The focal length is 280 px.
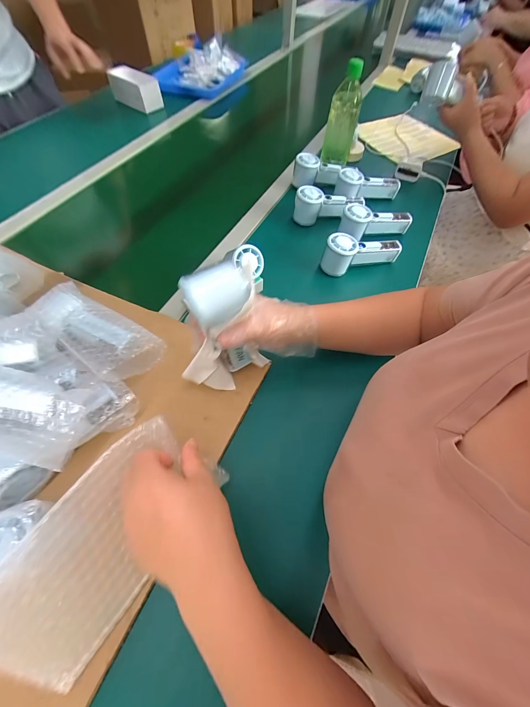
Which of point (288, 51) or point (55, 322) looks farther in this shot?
point (288, 51)

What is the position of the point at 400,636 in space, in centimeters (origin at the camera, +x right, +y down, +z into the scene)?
(8.6, 17.9, 17.6)

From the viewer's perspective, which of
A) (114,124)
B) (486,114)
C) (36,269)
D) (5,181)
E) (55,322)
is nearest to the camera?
(55,322)

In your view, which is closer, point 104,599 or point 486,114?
point 104,599

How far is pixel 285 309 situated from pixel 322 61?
236.6 cm

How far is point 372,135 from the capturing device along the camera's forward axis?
2.685 feet

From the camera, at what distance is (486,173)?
696 millimetres

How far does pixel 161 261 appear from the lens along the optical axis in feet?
4.95

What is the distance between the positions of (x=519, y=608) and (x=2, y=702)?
0.42 meters

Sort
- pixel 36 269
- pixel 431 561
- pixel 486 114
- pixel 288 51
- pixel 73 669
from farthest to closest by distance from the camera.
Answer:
pixel 288 51, pixel 486 114, pixel 36 269, pixel 73 669, pixel 431 561

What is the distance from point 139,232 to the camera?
4.313 ft

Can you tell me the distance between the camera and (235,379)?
0.40 meters

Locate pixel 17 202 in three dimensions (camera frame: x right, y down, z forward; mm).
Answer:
(-715, -436, 805)

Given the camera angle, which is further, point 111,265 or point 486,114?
point 111,265

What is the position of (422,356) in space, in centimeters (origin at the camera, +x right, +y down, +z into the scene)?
(15.1, 0.3, 26.6)

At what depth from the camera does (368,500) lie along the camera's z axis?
8.48 inches

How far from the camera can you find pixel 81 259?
128.1 centimetres

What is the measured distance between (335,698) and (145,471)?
0.22 m

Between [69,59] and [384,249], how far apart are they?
97.6 centimetres

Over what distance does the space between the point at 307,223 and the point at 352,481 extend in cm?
52.6

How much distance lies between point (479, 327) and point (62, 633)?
446 millimetres

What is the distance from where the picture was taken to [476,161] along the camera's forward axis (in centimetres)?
71.1

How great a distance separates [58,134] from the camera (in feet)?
2.90
